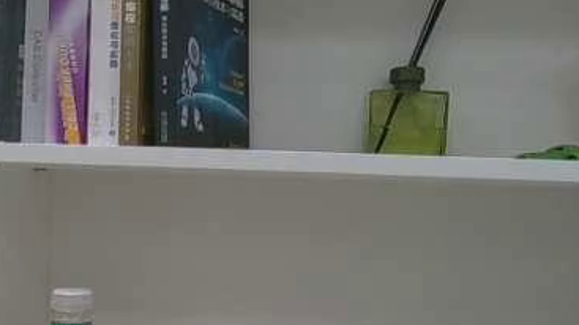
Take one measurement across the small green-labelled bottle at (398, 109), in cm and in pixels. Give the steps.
True size ≈ 9.0 cm
Edge pixels: (367, 107), (446, 112)
Size in pixels = √((446 − 367)² + (112 − 107)²) = 79 px
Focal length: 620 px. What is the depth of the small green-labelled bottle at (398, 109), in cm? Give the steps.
Distance from the camera = focal length × true size ÷ size in pixels = 620 × 9.0 ÷ 79 = 70.6 cm
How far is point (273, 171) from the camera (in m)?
0.505
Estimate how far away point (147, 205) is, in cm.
80.8
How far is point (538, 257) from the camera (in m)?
0.755
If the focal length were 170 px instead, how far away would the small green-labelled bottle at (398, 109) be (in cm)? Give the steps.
Distance from the camera = focal length × true size ÷ size in pixels = 170 × 9.0 ÷ 79 = 19.4 cm
